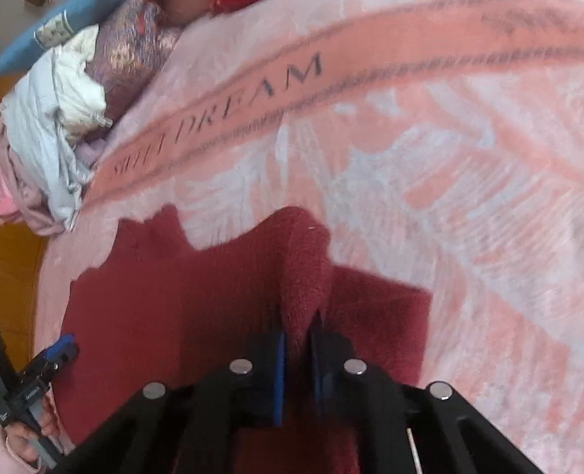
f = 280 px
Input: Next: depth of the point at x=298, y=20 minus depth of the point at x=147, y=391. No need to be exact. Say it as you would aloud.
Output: Two hundred thirty-three millimetres.
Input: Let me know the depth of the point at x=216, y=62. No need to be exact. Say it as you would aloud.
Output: Three hundred seventy-one millimetres.
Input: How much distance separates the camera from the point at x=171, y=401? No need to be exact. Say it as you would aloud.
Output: Sixty-four millimetres.
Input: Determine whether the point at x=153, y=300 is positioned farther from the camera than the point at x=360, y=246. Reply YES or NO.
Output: YES.
